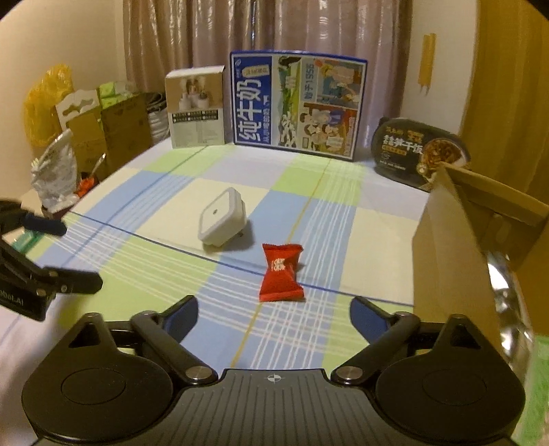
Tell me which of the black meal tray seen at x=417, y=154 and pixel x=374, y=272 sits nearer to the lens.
The closer one is pixel x=374, y=272.
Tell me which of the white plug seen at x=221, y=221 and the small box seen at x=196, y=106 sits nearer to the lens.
The closer one is the white plug.
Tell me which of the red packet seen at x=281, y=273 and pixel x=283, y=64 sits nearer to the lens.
The closer one is the red packet seen at x=281, y=273.
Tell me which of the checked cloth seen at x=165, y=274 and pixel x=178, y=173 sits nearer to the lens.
The closer one is the checked cloth seen at x=165, y=274.
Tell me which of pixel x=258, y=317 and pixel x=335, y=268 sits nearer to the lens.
The closer one is pixel x=258, y=317.
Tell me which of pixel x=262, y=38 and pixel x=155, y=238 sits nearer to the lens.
The closer one is pixel x=155, y=238.
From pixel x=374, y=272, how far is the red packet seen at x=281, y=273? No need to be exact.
It's about 5 in.
